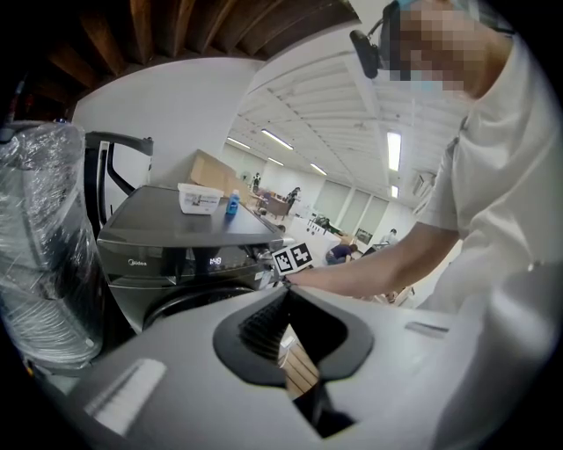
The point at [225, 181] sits 1.08 m from the camera.
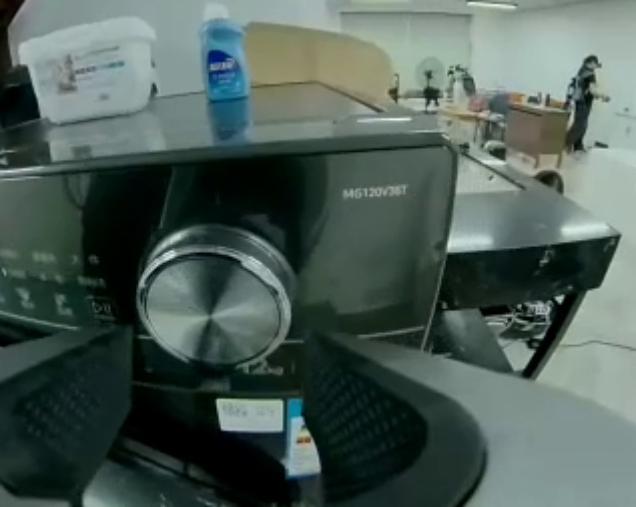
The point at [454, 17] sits 4.66 m from the camera.
